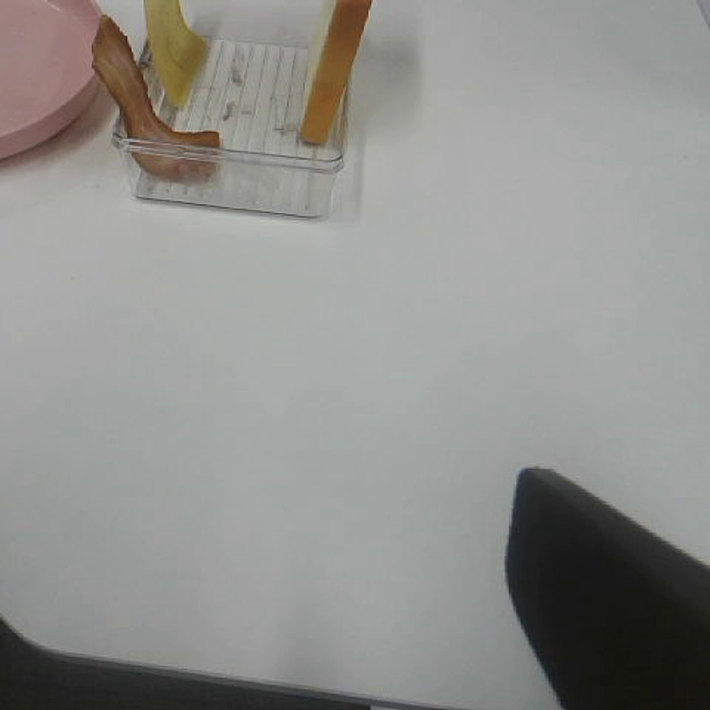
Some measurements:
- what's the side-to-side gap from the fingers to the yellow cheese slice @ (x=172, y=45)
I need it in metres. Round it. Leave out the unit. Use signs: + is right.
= -0.04
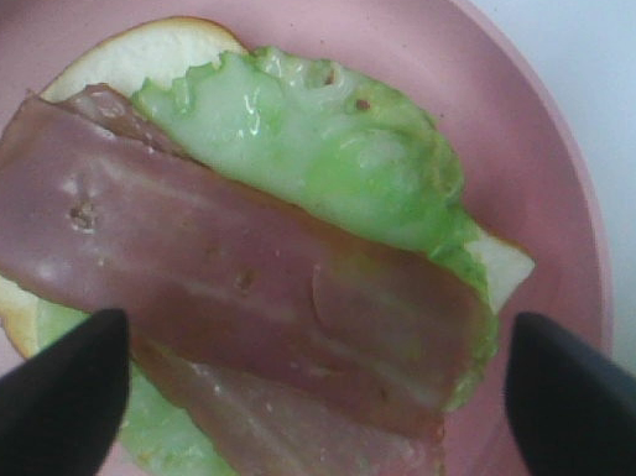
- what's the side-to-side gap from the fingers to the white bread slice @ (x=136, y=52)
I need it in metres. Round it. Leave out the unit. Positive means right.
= -0.05
